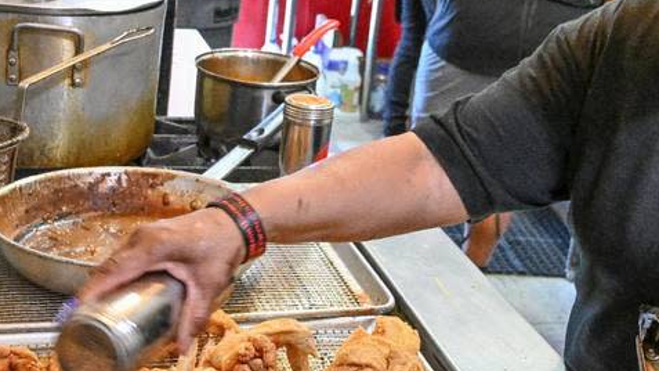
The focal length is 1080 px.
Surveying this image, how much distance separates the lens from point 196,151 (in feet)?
8.36

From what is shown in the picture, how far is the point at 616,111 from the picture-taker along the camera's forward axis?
5.43 ft

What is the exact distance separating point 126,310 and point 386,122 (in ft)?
16.0

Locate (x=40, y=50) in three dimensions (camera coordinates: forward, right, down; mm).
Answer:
(2107, -555, -259)

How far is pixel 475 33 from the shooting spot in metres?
4.10

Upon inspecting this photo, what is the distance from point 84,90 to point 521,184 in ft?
3.00

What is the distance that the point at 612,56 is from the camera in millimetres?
1686

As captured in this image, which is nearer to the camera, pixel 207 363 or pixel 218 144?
pixel 207 363

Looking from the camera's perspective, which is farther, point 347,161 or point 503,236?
point 503,236

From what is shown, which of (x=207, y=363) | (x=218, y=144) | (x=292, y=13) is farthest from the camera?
(x=292, y=13)

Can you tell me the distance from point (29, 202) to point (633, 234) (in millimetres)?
1062

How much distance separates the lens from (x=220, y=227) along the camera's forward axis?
139cm

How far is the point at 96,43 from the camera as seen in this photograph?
2.14 meters

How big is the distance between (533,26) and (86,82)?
227cm

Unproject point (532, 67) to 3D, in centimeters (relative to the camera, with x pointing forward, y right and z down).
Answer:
(178, 34, -19)

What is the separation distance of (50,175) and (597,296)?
101 cm

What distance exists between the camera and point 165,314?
3.86 ft

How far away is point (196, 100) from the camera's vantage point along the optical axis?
2483mm

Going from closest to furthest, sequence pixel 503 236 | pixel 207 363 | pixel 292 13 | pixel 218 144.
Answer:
pixel 207 363 → pixel 218 144 → pixel 503 236 → pixel 292 13

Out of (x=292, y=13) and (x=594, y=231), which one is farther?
(x=292, y=13)

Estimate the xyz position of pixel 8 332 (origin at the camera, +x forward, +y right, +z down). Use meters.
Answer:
(1.63, -0.48, 0.22)

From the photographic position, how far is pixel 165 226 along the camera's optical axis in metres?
1.32

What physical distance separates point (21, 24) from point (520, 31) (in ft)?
7.79
